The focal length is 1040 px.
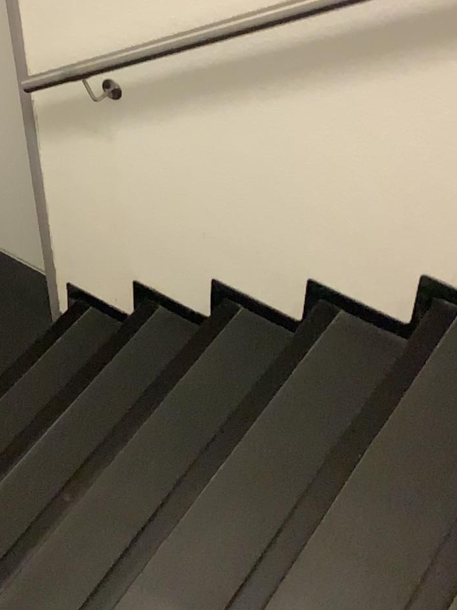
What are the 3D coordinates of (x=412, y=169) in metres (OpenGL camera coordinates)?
(0.37, 0.28, -2.15)

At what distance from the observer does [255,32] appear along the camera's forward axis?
2.12m

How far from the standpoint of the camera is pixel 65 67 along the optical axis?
2525 millimetres

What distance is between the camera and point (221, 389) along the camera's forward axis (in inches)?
100

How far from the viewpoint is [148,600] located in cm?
203

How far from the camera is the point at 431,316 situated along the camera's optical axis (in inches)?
92.6

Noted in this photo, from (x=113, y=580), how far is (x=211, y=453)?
0.40 m

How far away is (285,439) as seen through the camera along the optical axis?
2.31 metres

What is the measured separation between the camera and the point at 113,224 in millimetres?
2852

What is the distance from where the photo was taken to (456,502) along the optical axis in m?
1.87

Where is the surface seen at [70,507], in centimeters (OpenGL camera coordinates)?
(-36, -46, -238)

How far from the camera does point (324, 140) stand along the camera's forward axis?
223cm

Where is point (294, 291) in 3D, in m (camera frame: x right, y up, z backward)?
(0.16, 0.03, -2.61)
